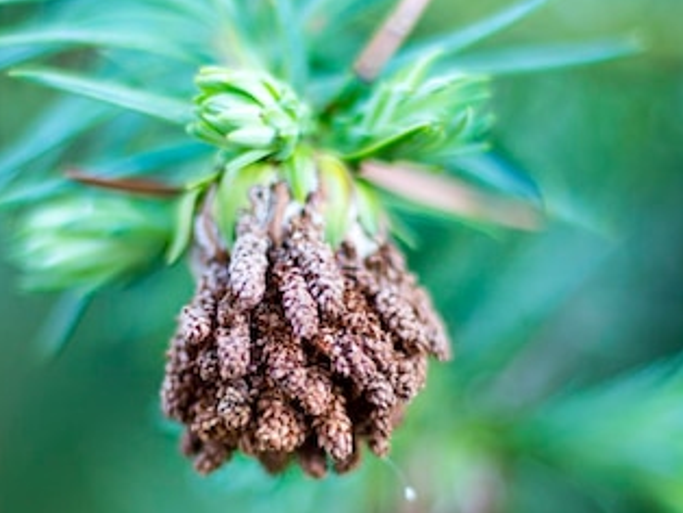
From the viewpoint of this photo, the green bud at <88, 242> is 16.9 cm away.
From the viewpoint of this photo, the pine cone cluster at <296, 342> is 14.5 cm away.
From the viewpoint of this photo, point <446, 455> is 20.2 cm away.
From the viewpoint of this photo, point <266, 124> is 15.1 cm away.
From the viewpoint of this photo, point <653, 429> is 19.7 cm away.
